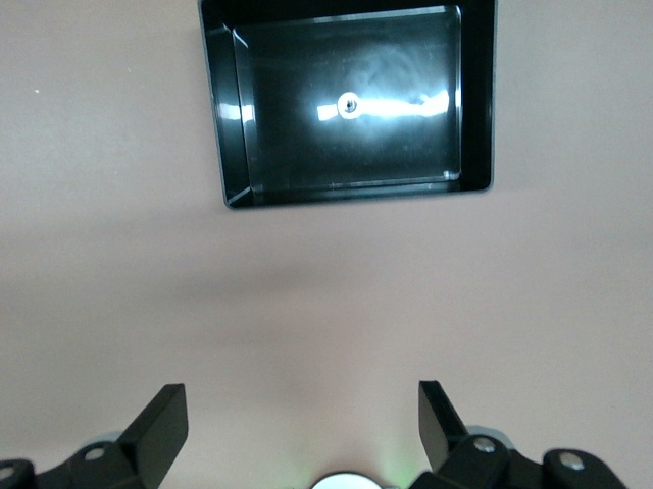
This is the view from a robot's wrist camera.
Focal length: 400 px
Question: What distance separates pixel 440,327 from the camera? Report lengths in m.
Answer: 0.607 m

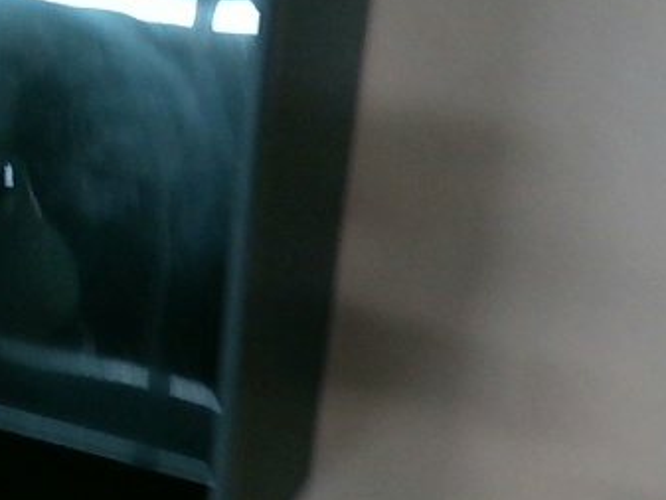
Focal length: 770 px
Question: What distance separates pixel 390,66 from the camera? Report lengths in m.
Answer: 0.280 m

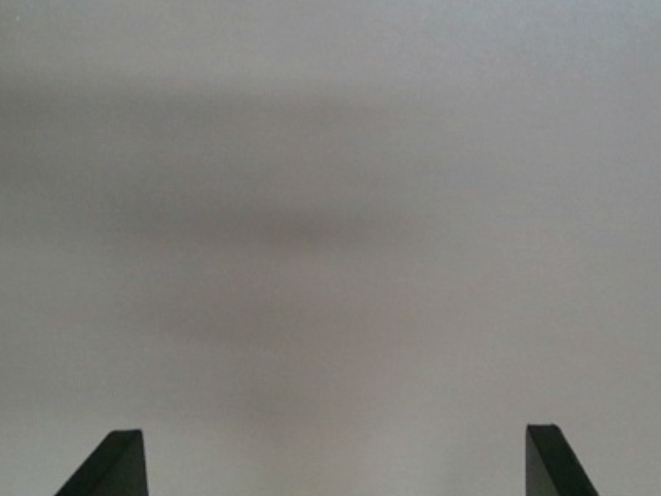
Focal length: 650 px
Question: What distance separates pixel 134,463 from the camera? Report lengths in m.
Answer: 0.151 m

